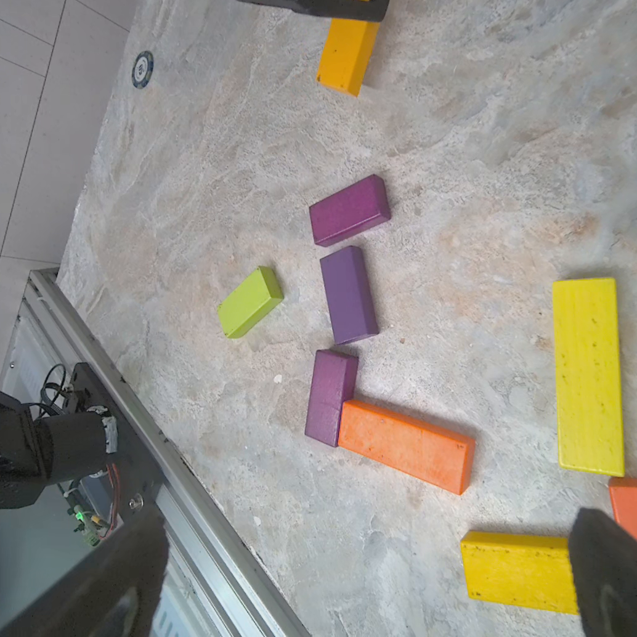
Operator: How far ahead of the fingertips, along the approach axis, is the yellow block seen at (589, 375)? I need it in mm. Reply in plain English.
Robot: I'd say 108 mm.
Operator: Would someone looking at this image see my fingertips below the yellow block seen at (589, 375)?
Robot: Yes.
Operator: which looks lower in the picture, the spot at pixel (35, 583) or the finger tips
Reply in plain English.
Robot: The spot at pixel (35, 583) is lower in the picture.
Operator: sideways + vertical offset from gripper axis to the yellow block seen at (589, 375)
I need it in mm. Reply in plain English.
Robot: You'd move 111 mm right and 42 mm down.
